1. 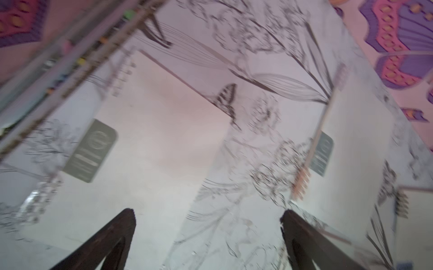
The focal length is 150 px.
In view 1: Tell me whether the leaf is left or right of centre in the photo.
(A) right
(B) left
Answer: (A)
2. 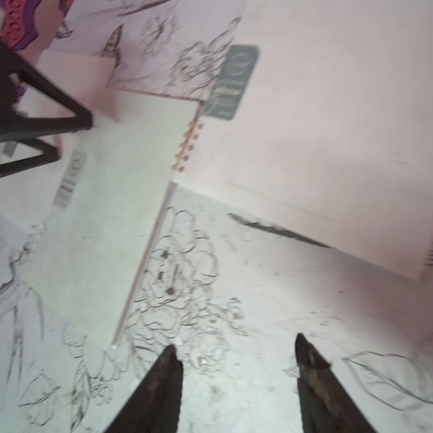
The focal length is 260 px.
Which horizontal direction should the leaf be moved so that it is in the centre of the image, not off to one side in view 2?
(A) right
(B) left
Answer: (A)
